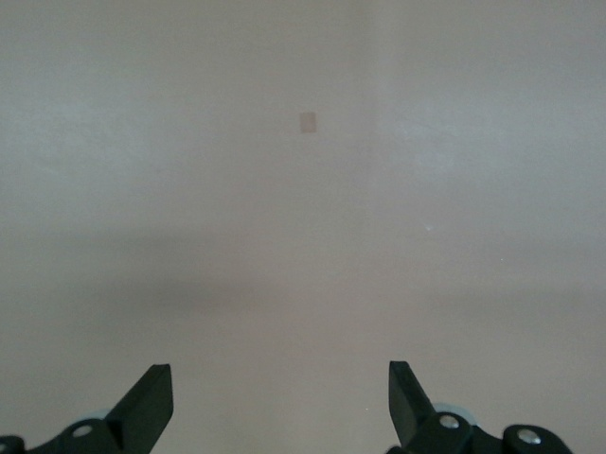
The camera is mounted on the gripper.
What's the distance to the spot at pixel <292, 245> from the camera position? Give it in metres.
Depth: 0.569 metres.
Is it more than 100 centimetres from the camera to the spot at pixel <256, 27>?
no
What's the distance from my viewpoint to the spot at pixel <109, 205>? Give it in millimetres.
Roughly 555 millimetres.
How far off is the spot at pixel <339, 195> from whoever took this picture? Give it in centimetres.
The spot at pixel <339, 195> sits about 55.9 centimetres away.
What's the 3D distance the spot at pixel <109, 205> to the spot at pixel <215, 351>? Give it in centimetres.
Close to 28.2 centimetres.
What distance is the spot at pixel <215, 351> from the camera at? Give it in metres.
Depth: 0.593 metres.
